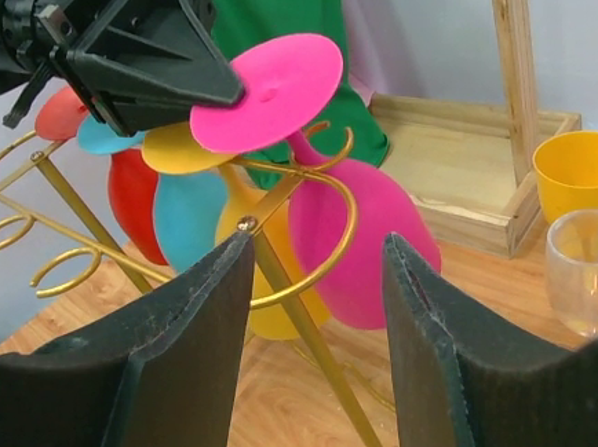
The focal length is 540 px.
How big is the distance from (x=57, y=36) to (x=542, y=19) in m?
0.635

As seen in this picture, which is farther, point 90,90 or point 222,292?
point 90,90

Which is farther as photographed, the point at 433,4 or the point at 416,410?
the point at 433,4

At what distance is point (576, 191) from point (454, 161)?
0.351 metres

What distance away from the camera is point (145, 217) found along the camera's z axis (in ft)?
1.495

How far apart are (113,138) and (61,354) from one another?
0.973 feet

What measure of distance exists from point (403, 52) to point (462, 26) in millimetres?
133

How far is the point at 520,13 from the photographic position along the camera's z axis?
1.680 feet

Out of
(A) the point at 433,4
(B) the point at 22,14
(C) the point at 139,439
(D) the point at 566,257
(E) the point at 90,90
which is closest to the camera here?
(C) the point at 139,439

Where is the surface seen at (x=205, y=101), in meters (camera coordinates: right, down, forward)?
(-0.042, -0.056, 0.243)

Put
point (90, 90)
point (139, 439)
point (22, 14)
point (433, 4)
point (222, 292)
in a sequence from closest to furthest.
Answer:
1. point (139, 439)
2. point (222, 292)
3. point (90, 90)
4. point (22, 14)
5. point (433, 4)

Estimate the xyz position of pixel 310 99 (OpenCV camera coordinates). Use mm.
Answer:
(5, -51, 218)

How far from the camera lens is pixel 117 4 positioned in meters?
0.267

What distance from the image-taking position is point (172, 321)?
0.295 feet

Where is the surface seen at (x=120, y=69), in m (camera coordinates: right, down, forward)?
(-0.083, -0.072, 0.250)

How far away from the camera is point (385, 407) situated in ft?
1.722

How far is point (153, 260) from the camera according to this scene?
18.85 inches

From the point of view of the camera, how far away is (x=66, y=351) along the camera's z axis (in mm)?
74

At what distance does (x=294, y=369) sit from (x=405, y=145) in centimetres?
40.9

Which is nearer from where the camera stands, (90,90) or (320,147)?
(90,90)

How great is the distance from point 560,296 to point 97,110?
33.0 centimetres

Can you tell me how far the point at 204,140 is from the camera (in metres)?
0.230

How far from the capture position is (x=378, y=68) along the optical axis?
94.2 centimetres
